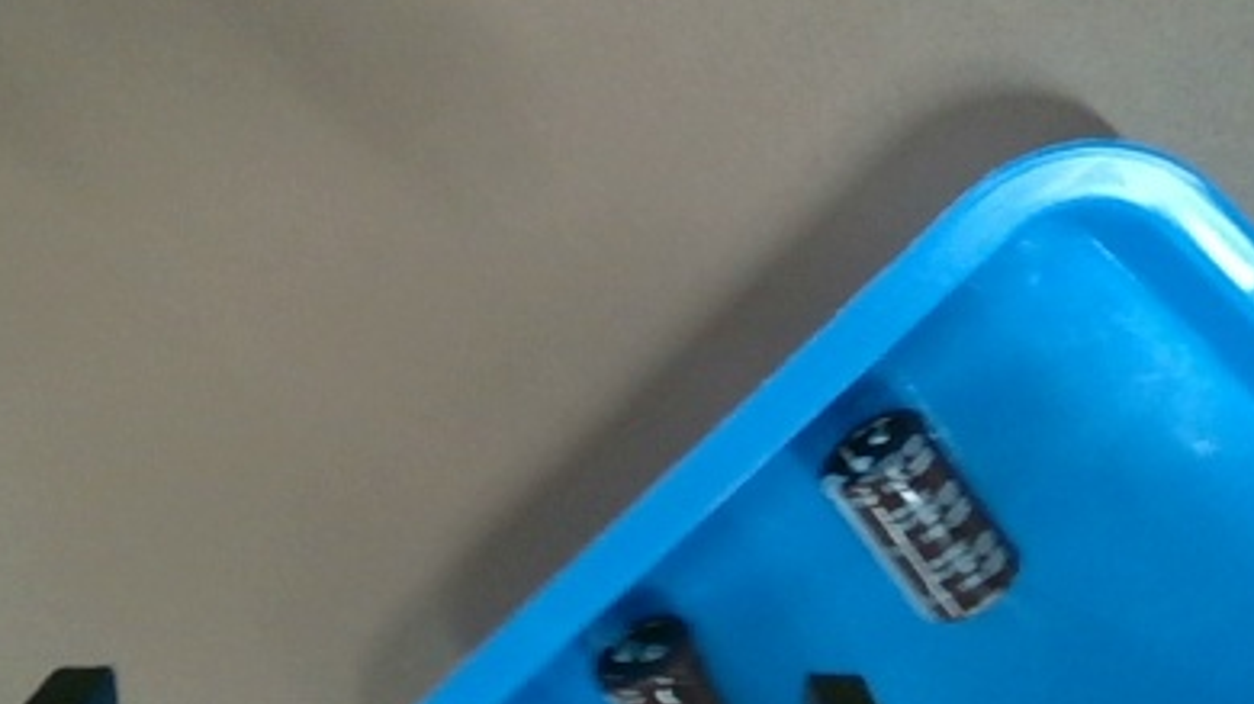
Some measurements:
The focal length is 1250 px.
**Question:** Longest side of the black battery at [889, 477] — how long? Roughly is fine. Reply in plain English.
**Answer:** 2in.

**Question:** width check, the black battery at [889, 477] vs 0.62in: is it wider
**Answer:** yes

